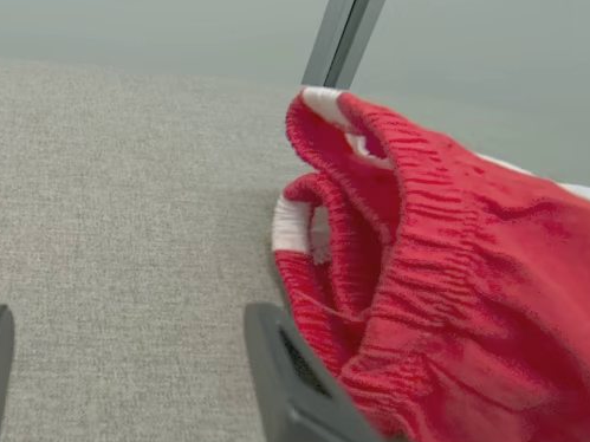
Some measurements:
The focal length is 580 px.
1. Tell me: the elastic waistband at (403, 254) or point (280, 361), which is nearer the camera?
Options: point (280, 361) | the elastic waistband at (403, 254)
point (280, 361)
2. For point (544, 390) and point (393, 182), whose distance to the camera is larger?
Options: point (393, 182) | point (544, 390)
point (393, 182)
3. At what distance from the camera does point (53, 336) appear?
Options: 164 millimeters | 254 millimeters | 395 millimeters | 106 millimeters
164 millimeters
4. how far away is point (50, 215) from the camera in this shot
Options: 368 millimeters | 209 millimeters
209 millimeters
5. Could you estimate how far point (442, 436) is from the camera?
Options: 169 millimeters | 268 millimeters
169 millimeters
